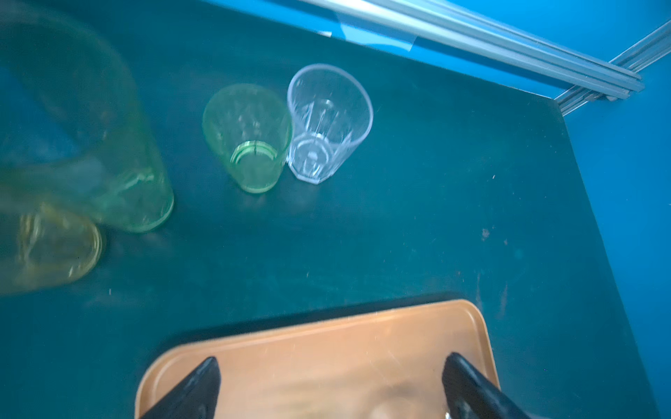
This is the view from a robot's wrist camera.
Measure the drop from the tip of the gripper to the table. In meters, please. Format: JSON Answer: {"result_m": 0.165}
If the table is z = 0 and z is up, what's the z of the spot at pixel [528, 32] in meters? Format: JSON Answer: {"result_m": 0.081}
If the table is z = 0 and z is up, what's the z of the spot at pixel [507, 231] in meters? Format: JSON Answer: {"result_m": 0.000}
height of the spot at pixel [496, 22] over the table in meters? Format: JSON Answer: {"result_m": 0.080}
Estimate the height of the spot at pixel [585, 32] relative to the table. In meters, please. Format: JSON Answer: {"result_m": 0.105}
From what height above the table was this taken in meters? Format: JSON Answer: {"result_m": 0.264}
